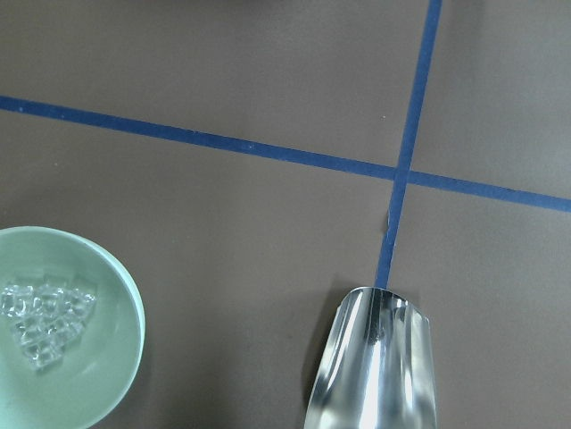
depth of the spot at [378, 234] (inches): 12.7
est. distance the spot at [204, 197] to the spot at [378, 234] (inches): 5.4
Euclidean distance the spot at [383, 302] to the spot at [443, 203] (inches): 3.6
